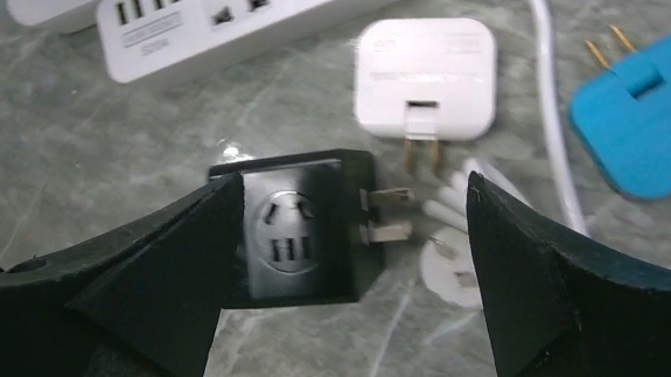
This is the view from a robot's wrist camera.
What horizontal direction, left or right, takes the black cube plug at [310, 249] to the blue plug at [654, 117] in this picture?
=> Right
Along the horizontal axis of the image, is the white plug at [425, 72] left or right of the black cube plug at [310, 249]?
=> Right
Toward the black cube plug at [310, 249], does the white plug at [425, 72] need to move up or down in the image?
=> Down
